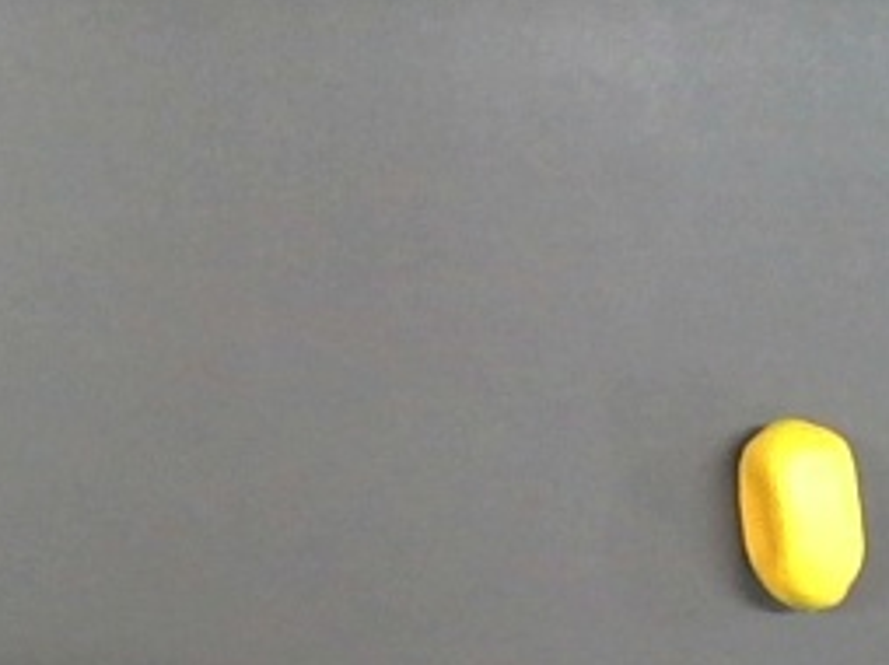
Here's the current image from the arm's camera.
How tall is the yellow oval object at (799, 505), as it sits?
3.9 cm
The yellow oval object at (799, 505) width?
5.0 cm
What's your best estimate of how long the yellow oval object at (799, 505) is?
7.9 cm
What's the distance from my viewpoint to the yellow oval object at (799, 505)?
56.3 cm
